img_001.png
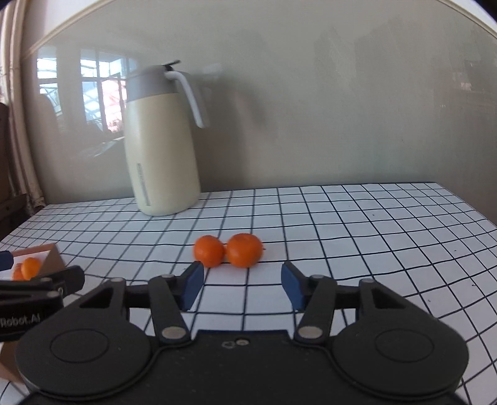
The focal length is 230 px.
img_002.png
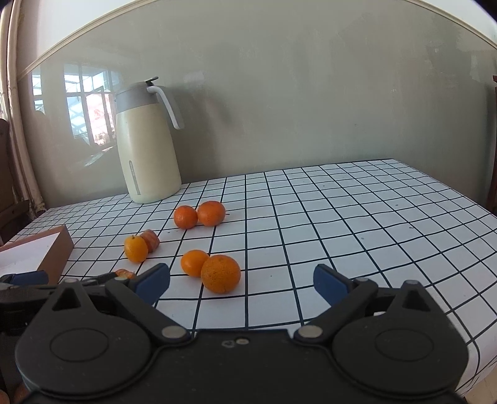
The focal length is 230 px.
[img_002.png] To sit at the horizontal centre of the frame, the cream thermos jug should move right.
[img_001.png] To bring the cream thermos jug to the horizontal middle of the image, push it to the right.
